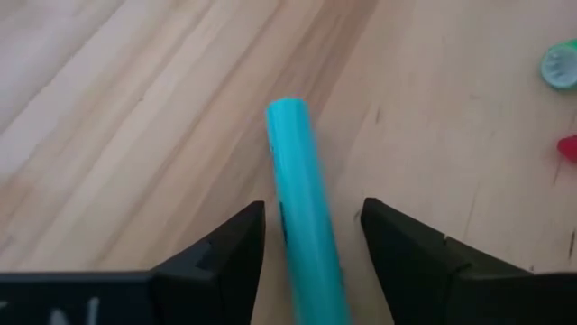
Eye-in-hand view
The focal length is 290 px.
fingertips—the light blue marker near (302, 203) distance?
0.039 m.
